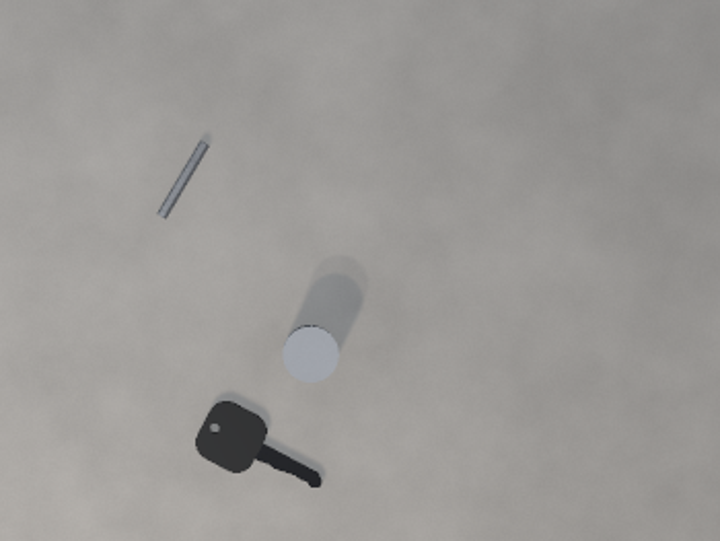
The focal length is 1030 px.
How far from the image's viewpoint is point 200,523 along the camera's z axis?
1.335ft

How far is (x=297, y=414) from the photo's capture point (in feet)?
1.346

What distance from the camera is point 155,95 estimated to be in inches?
16.13

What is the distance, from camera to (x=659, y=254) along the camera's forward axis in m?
0.421

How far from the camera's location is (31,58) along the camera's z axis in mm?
407

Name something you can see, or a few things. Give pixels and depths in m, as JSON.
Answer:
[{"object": "cap", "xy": [309, 354], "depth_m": 0.390}, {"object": "key", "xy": [245, 443], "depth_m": 0.405}]

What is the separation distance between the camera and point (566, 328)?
41.8 centimetres

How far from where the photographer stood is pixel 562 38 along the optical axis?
16.55 inches
